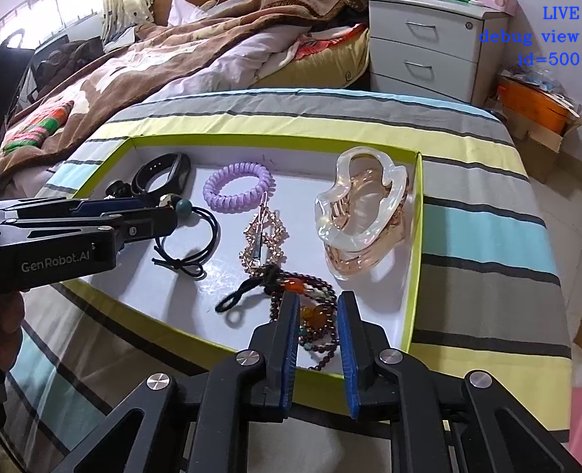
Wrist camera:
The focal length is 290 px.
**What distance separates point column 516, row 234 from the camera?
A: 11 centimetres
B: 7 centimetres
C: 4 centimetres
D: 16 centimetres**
D

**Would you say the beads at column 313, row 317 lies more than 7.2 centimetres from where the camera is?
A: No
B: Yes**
B

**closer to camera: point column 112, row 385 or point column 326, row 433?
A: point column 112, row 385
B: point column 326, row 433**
B

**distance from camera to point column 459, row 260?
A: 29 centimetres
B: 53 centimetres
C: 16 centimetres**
C

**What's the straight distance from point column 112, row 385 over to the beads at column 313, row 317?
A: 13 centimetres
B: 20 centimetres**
A

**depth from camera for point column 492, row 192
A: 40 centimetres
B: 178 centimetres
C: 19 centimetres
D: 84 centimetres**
C

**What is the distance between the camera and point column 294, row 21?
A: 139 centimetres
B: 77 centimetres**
B

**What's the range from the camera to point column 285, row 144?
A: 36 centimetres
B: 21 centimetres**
B

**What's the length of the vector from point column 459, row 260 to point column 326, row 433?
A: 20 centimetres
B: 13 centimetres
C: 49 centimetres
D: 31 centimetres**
B

